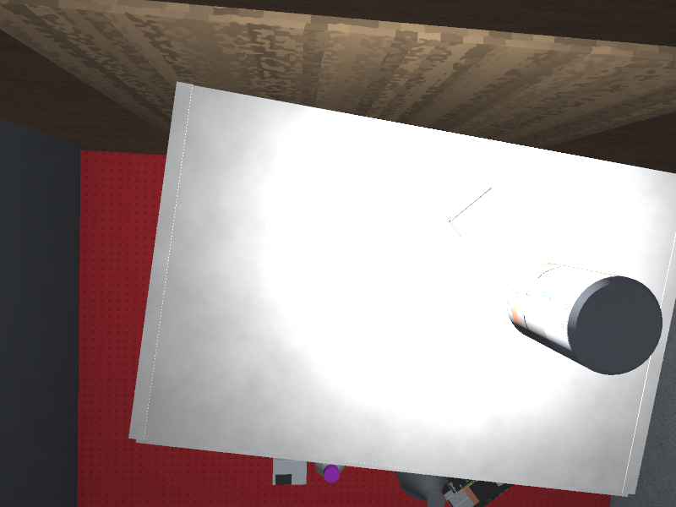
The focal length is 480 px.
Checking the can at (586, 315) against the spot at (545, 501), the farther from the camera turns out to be the spot at (545, 501).
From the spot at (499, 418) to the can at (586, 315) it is 16.7cm.
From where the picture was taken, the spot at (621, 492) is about 47.9cm away.
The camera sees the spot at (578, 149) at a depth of 200.8cm.
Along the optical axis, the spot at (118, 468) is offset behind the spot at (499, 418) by 56.8cm.
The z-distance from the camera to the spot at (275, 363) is 43.8cm.
